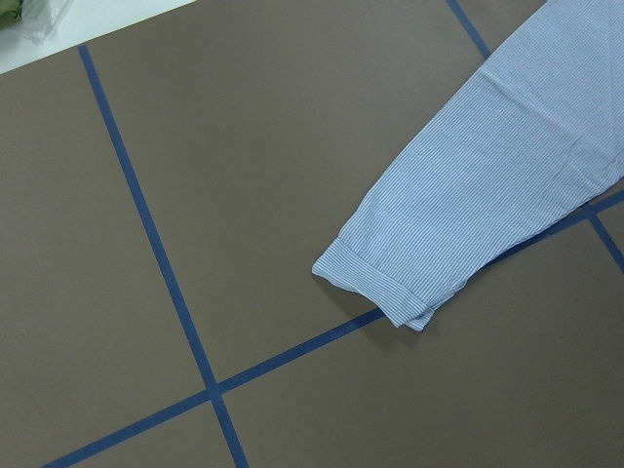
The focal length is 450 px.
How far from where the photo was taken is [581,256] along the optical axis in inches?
17.20

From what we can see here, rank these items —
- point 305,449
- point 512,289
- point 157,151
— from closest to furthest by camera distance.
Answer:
point 305,449 < point 512,289 < point 157,151

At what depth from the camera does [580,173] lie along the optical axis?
0.459m

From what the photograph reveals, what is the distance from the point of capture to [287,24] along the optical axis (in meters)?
0.503

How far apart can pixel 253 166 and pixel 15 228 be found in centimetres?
23.9

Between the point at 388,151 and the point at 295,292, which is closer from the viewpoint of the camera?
the point at 295,292

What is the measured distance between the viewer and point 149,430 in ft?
1.291

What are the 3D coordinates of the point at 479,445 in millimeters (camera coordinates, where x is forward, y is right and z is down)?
(392, 144, 181)

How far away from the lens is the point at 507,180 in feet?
1.493

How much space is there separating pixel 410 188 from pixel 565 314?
0.186 m

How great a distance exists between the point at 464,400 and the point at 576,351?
4.50 inches

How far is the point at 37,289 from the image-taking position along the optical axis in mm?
425

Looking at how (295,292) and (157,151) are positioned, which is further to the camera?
(157,151)

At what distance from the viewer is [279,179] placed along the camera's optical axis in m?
0.455

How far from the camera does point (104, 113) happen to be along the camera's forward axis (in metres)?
0.473

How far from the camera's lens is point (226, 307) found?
0.422 meters

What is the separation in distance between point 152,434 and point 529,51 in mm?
540

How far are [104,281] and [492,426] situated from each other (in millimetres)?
376

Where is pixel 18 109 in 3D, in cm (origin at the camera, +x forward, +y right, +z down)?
(47.4, -30.9, -13.3)

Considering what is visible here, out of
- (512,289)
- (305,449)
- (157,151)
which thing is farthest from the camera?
(157,151)

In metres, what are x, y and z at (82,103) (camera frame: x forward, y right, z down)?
(0.476, -0.242, -0.140)

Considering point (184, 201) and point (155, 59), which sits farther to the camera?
point (155, 59)

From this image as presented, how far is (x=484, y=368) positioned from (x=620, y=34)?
40.3 cm
